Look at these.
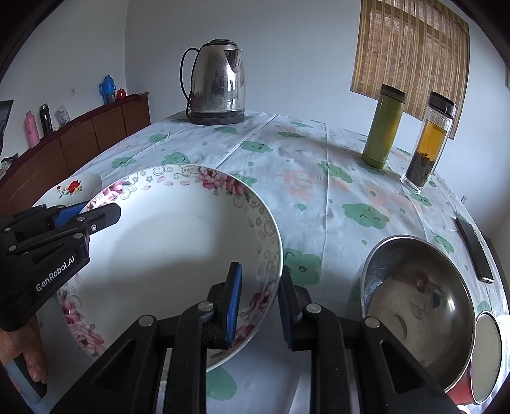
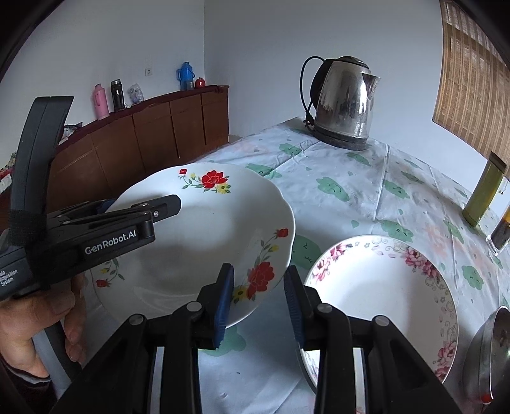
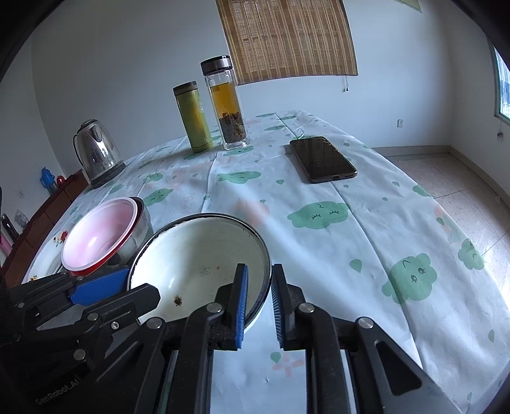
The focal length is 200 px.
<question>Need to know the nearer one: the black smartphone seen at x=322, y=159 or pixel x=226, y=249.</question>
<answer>pixel x=226, y=249</answer>
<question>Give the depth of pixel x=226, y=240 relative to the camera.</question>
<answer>approximately 15.7 cm</answer>
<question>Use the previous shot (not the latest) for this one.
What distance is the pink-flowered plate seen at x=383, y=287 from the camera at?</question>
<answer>approximately 16.2 cm</answer>
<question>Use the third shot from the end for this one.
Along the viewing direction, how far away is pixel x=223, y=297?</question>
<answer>approximately 8.3 cm</answer>
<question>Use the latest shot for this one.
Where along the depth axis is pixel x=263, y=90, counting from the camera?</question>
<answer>approximately 147.1 cm</answer>
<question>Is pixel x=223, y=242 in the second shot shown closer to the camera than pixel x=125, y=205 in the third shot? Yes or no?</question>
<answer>yes</answer>
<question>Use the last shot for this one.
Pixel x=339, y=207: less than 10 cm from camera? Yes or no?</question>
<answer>no</answer>
